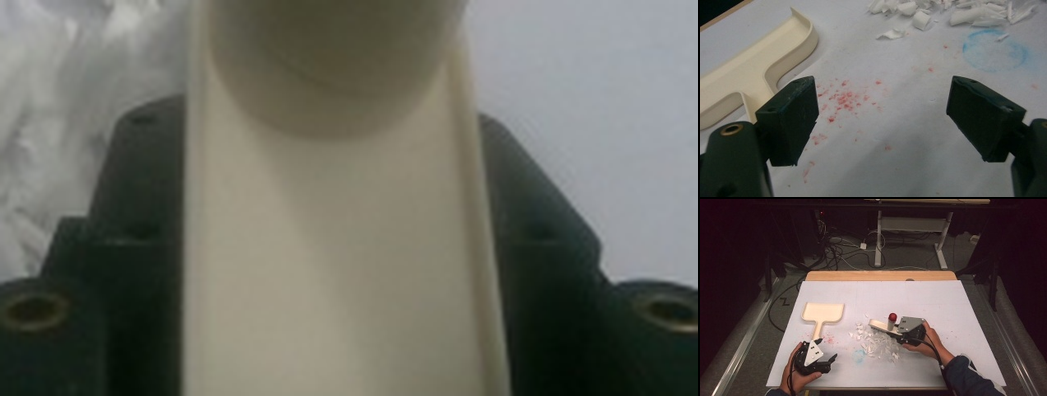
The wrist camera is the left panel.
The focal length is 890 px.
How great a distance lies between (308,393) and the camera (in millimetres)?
75

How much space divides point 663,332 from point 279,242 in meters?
0.032

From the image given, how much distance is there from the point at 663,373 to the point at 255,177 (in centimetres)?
3.8

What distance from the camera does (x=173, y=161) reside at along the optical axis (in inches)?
3.64

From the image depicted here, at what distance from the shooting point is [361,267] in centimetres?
8.2

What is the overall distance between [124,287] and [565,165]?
0.165m

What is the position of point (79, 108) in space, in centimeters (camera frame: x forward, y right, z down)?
(17.7, -5.5, -1.8)

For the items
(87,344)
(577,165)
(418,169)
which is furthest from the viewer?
(577,165)

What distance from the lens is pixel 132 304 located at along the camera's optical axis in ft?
0.259

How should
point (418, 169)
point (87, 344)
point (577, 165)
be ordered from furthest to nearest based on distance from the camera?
1. point (577, 165)
2. point (418, 169)
3. point (87, 344)

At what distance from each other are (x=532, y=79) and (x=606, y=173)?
0.099 feet

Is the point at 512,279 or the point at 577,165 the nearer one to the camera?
the point at 512,279

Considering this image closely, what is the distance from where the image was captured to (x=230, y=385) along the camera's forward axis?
0.244 ft

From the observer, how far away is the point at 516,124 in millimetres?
226

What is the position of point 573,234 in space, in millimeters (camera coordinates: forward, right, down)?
(88, 21, 3)

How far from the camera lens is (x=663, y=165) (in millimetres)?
240

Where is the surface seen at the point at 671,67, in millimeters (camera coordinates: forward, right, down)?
(262, 90, -37)

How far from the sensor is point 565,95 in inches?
9.40

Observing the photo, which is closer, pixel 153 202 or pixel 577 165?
pixel 153 202

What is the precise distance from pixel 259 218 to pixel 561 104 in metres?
0.168

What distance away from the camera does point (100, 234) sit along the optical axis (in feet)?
0.267
